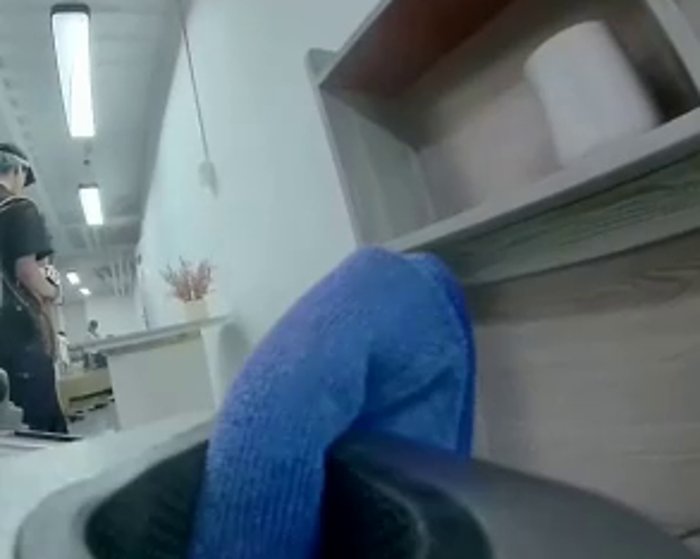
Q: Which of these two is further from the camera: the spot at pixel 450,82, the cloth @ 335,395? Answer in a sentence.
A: Between the spot at pixel 450,82 and the cloth @ 335,395, the greater distance from the camera belongs to the spot at pixel 450,82.
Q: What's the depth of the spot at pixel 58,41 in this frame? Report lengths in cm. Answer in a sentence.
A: In camera coordinates, the spot at pixel 58,41 has a depth of 117.9 centimetres.
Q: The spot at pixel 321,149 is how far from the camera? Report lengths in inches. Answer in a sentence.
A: From the viewpoint of this photo, the spot at pixel 321,149 is 28.2 inches away.
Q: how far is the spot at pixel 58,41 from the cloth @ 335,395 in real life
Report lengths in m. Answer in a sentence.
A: Measured in 3D, the distance from the cloth @ 335,395 to the spot at pixel 58,41 is 2.160 metres.
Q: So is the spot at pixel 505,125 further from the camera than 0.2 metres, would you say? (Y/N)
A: Y
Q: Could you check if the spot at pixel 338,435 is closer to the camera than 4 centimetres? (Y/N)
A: N
